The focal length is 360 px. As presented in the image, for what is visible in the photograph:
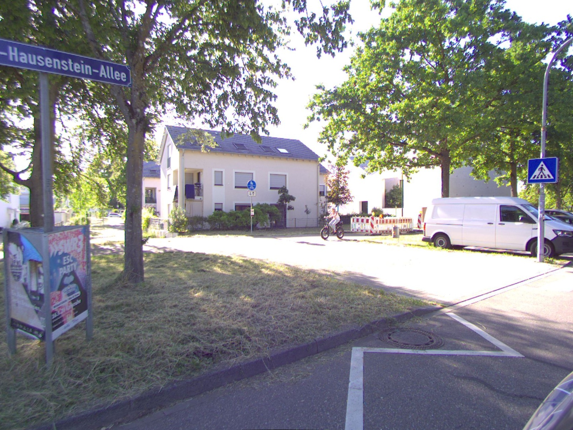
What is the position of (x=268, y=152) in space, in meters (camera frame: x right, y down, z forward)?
(-1.79, -5.99, 34.98)

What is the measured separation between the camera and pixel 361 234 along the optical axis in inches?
871

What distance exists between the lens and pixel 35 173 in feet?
45.2

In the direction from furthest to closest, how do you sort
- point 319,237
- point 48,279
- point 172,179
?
point 172,179 > point 319,237 > point 48,279

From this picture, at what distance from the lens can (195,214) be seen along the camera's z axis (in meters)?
31.5

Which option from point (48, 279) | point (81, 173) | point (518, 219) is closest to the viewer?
point (48, 279)

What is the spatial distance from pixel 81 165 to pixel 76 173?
168 cm

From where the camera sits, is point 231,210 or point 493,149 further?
point 231,210

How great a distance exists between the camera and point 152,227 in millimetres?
32574

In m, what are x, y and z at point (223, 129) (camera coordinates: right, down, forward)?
(-1.51, -1.96, 8.43)

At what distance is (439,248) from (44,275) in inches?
504

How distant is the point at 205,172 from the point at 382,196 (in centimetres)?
3120

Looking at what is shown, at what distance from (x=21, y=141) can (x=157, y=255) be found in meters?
11.3

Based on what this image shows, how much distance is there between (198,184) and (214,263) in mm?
23667

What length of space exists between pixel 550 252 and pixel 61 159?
71.2 ft

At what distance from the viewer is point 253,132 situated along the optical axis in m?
8.13

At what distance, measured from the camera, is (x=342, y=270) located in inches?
357

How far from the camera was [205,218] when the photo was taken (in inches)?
1162

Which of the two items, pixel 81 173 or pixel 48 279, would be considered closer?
pixel 48 279

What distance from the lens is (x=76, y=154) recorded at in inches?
745

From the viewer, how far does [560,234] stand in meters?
11.6

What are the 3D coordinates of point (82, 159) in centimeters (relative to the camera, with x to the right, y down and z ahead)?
(-1107, -286, 1906)

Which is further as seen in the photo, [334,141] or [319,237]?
[334,141]
